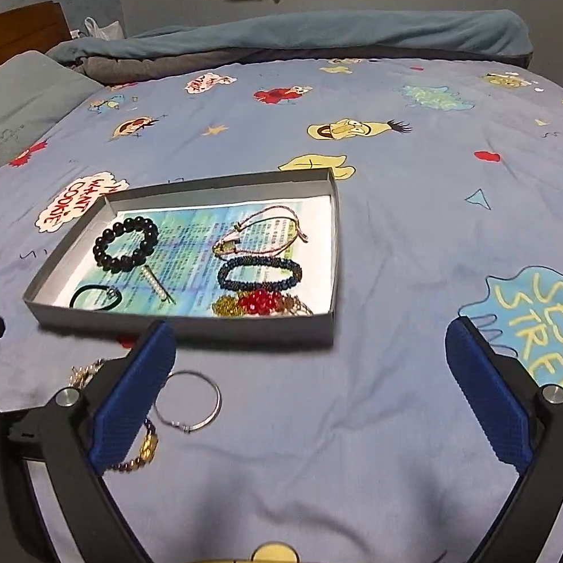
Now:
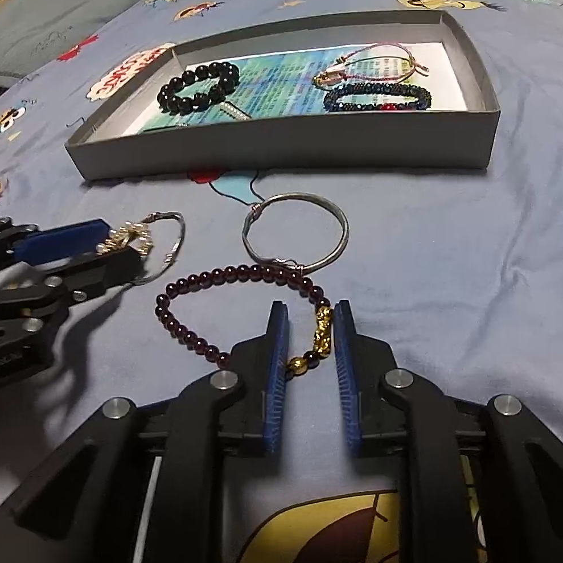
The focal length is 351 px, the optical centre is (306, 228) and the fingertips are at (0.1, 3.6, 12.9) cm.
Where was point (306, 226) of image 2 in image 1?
[195, 396]
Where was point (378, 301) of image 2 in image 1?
[236, 452]
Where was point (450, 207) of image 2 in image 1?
[297, 382]
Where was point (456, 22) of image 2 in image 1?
[336, 186]
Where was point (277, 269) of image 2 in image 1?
[173, 429]
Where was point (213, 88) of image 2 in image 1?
[135, 252]
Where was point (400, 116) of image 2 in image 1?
[255, 320]
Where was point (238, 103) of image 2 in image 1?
[155, 268]
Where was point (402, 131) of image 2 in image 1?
[259, 328]
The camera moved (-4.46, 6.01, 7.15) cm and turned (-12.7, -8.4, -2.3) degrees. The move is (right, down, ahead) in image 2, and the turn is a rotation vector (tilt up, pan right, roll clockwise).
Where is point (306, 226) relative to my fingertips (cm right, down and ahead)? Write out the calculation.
Same point in image 1: (195, 396)
Lens distortion: too large to triangulate
Estimated depth ≈ 16.1 cm
Right of the camera = (x - centre x) × depth / focal length = (306 - 306) × 16.1 / 351 = 0.0 cm
Down from the camera = (y - centre y) × depth / focal length = (226 - 228) × 16.1 / 351 = -0.1 cm
Offset = (right, down, depth) - fingertips = (0.0, -0.1, 16.1) - (0.1, 3.6, 12.9) = (-0.1, -3.7, 3.2) cm
Between the fingers? no
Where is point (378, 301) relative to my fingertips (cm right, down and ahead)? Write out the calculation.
Same point in image 1: (236, 452)
Lens distortion: too large to triangulate
Estimated depth ≈ 12.7 cm
Right of the camera = (x - centre x) × depth / focal length = (378 - 306) × 12.7 / 351 = 2.6 cm
Down from the camera = (y - centre y) × depth / focal length = (301 - 228) × 12.7 / 351 = 2.6 cm
Offset = (right, down, depth) - fingertips = (2.6, 2.6, 12.7) - (0.1, 3.6, 12.9) = (2.5, -1.0, -0.2) cm
Between the fingers? maybe
